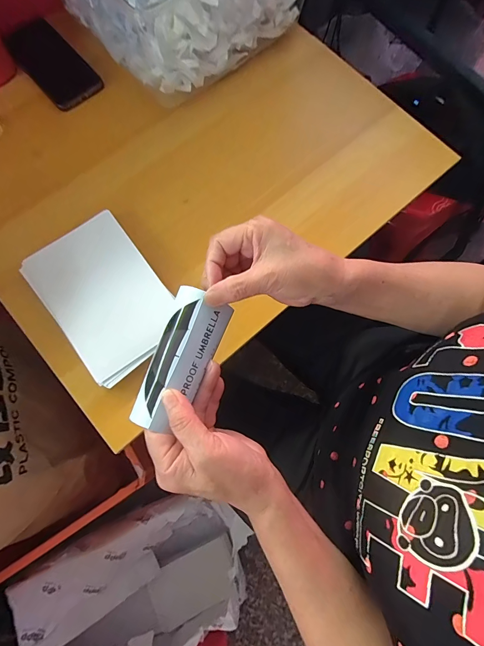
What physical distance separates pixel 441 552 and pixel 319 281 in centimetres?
19.6

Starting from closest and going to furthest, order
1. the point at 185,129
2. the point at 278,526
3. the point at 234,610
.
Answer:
the point at 278,526 → the point at 185,129 → the point at 234,610

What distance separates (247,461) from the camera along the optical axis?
0.249 metres

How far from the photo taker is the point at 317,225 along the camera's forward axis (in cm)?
47.8

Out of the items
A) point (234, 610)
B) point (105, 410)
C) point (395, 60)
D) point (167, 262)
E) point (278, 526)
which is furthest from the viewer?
point (395, 60)

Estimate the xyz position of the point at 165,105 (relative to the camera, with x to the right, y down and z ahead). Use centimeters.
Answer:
(-10.8, -30.3, 47.7)

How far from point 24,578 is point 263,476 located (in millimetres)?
684

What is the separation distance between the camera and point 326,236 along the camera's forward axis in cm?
48.2

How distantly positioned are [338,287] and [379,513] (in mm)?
176

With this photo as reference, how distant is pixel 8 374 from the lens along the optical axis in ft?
1.579

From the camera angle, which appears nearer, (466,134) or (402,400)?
(402,400)

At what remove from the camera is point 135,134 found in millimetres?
478

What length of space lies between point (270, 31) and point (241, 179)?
23.4 cm

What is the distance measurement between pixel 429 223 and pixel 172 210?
46.4 centimetres

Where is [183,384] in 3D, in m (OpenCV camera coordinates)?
(-0.047, 0.050, 0.268)

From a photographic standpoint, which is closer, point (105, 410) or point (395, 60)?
point (105, 410)

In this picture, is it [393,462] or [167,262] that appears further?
[167,262]

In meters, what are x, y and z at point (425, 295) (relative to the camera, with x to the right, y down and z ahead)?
(0.176, -0.026, 0.325)

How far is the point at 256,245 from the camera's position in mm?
278

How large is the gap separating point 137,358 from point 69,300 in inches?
4.08

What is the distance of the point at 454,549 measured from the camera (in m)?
0.187

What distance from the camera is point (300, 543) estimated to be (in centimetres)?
25.7

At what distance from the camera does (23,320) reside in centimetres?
40.4
